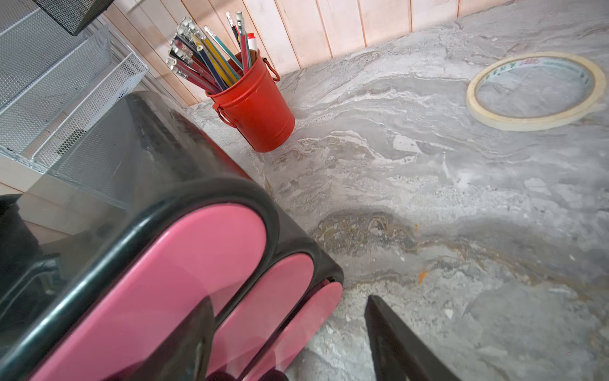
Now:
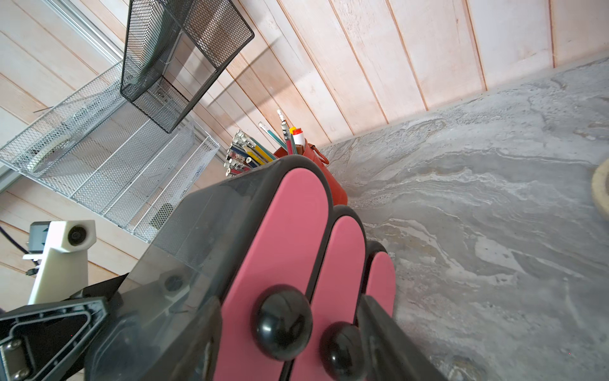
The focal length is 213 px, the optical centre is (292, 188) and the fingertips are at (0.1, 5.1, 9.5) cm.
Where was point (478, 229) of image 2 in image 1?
[396, 130]
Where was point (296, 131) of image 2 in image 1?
[249, 35]
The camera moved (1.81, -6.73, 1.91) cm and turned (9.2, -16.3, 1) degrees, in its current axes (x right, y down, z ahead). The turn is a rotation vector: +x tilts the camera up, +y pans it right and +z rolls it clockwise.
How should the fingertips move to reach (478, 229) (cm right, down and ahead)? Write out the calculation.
Same point in image 1: (396, 130)
Lens distortion: small, but non-square pixels can throw off triangulation
Depth ≈ 20.5 cm
Right of the camera ≈ 18.0 cm
Down from the camera ≈ 3.7 cm
Offset = (right, down, depth) − fingertips = (18.0, 3.7, 20.5) − (0.1, 5.1, 9.5) = (17.9, -1.4, 11.0) cm
Between the fingers? no
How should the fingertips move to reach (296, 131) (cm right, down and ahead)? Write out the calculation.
Same point in image 1: (249, 35)
Lens distortion: small, but non-square pixels can throw off triangulation
Depth ≈ 29.6 cm
Right of the camera ≈ 0.6 cm
Down from the camera ≈ -7.3 cm
Offset = (right, down, depth) − fingertips = (0.6, -7.3, 29.6) − (0.1, 5.1, 9.5) = (0.5, -12.4, 20.1) cm
Between the fingers? no
